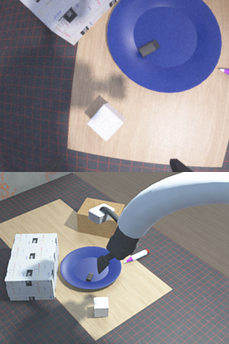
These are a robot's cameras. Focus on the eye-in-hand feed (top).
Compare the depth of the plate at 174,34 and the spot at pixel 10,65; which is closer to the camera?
the plate at 174,34
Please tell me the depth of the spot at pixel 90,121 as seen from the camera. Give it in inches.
~9.5 inches
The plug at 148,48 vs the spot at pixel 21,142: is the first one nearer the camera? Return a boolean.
true
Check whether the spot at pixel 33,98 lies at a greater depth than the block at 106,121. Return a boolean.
true
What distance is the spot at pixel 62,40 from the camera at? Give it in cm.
~29.3 centimetres
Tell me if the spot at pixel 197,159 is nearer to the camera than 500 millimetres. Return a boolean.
true
